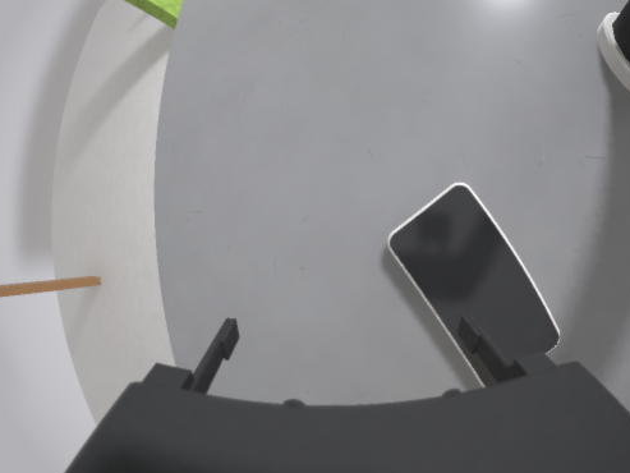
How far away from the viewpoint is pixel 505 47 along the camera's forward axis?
143 millimetres

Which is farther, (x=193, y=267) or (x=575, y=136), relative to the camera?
(x=193, y=267)

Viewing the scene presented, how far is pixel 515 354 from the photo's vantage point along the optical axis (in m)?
0.15

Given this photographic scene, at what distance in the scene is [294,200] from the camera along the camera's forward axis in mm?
224

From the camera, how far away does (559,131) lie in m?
0.13

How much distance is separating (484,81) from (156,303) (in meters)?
1.59

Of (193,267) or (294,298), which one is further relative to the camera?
(193,267)

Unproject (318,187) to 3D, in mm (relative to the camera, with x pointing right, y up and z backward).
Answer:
(3, 39, -215)

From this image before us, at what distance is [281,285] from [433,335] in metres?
0.13

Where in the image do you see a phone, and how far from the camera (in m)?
[473, 278], 0.161 m

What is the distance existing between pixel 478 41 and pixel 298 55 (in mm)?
164

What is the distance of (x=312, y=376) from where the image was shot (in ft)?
0.73

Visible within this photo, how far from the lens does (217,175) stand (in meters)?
0.26

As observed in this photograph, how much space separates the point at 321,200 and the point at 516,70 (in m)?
0.20

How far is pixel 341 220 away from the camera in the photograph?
20.8 centimetres

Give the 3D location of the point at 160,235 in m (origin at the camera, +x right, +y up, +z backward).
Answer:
(-0.195, -0.001, -0.306)

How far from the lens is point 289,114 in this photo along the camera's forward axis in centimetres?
22.4
